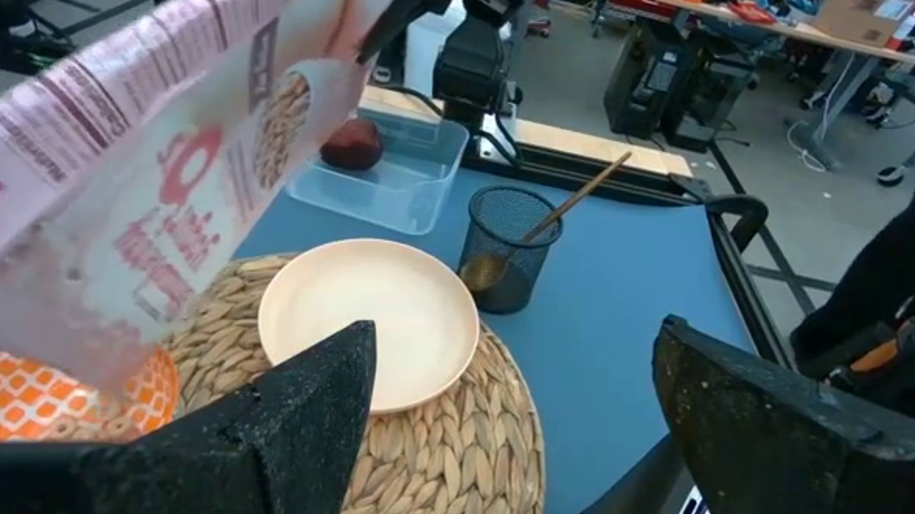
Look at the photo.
Could the fingertips reach the patterned bowl located at column 27, row 404 only by traveling more than 78 cm in a straight line?
(A) No
(B) Yes
Answer: (A) No
Compared to the cream plate located at column 364, row 278, does the patterned bowl located at column 27, row 404 lie to the left or the right in this wrist-camera image?
(A) right
(B) left
Answer: (B) left
Look at the cream plate located at column 364, row 278. Is the patterned bowl located at column 27, row 404 closer to the camera than that, or farther?
(A) farther
(B) closer
Answer: (B) closer
With the cream plate located at column 364, row 278 as the reference, is the patterned bowl located at column 27, row 404 down or up on screen?
(A) down
(B) up
Answer: (A) down
